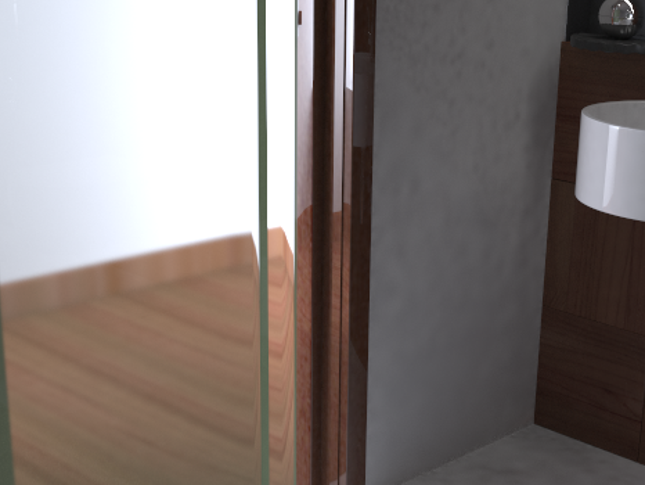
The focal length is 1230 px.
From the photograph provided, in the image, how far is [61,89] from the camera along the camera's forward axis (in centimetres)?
109

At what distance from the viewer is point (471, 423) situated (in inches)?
113

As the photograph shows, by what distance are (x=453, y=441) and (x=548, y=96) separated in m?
0.83

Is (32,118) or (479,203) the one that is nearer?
(32,118)

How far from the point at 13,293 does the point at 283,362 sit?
0.34 m

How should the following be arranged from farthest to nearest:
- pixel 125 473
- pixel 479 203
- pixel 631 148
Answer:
pixel 479 203, pixel 631 148, pixel 125 473

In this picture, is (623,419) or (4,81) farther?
(623,419)

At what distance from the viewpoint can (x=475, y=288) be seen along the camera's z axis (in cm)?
278

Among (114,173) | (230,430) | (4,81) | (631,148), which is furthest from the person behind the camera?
(631,148)

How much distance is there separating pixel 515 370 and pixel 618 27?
2.81 feet

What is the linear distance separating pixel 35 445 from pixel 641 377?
6.34ft

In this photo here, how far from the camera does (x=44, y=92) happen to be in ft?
3.54

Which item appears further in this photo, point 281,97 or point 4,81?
point 281,97

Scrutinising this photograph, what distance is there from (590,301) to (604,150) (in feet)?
2.19

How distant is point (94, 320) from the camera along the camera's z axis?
45.7 inches

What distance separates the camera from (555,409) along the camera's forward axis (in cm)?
300

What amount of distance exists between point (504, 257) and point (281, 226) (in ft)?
5.24

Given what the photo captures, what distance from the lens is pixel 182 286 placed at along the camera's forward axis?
4.01 ft

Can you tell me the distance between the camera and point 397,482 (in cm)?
273

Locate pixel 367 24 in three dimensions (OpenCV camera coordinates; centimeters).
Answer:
(9, -41, 237)

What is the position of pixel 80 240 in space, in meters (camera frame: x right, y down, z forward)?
(-0.22, 0.00, 1.13)

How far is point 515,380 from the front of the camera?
9.72 feet

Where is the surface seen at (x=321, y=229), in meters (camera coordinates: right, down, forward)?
(0.00, -0.03, 2.51)
